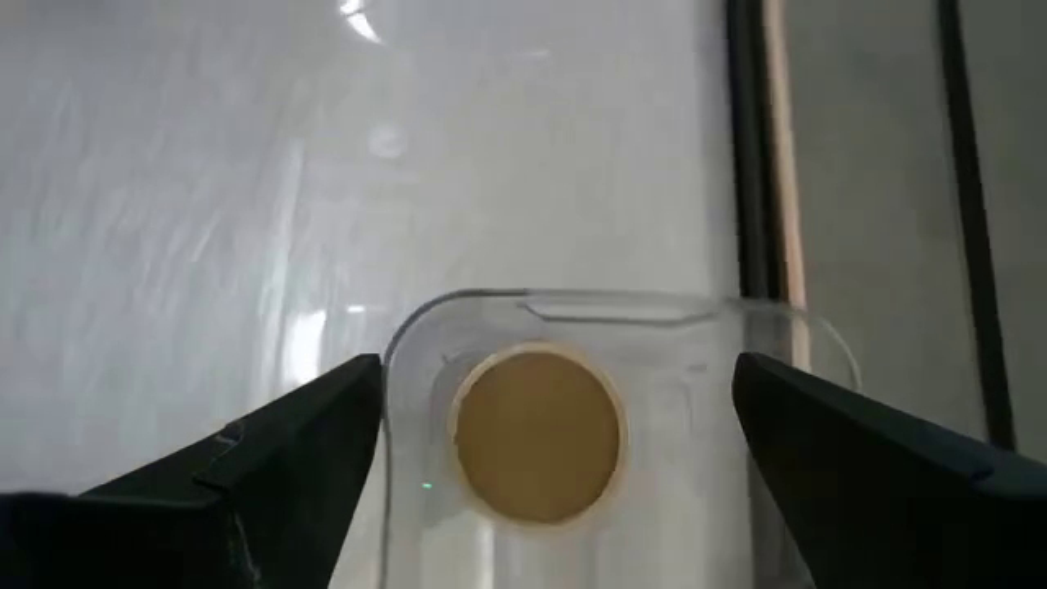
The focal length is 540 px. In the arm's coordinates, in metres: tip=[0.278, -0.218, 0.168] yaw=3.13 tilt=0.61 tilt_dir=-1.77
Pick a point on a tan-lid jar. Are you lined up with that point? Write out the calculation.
Tan-lid jar: pixel (539, 432)
Going straight down, the gripper lands at: (526, 398)
Gap right in the image ~ 0.004 m
Gap up in the image ~ -0.010 m
Image right, in the arm's axes = (cos(yaw), sin(yaw)) = (cos(3.13), sin(3.13)) = (-1.000, 0.012)
Image up, in the arm's axes = (-sin(yaw), cos(yaw)) = (-0.012, -1.000)
Move = gap right * image right + gap up * image up = 0.004 * (-1.000, 0.012) + (-0.010) * (-0.012, -1.000) = (-0.004, 0.010) m
New position = tip + move = (0.278, -0.218) + (-0.004, 0.010) = (0.274, -0.208) m
Distance to move = sqrt((-0.004)**2 + 0.010**2) = 0.011 m
Lined up (within 0.02 m)? 0.011 < 0.02, so yes
